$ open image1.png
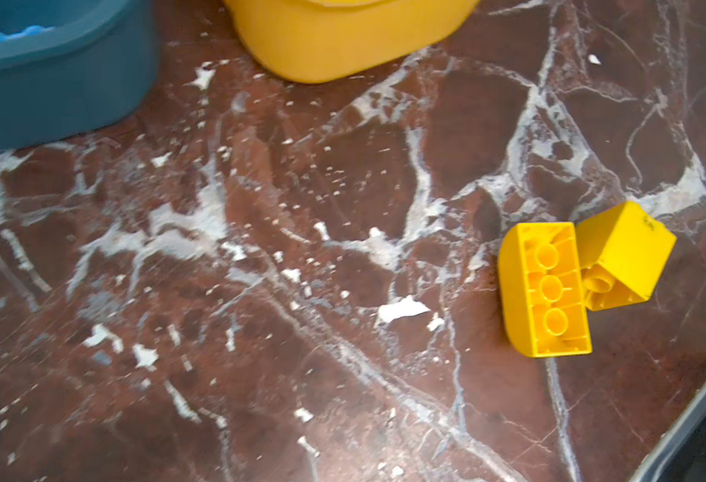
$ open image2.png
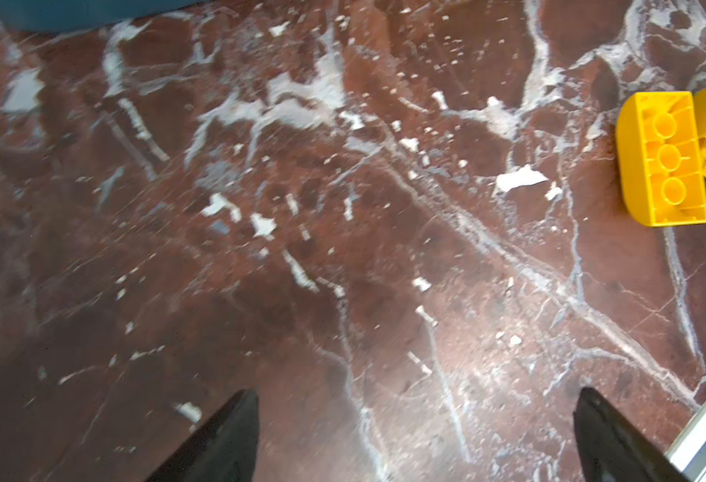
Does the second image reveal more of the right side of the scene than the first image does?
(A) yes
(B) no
B
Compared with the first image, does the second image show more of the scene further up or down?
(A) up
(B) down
B
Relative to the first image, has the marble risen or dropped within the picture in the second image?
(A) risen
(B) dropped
A
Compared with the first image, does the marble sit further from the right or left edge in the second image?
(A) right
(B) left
B
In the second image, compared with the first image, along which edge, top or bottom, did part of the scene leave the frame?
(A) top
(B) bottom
A
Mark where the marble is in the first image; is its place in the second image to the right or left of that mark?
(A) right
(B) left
A
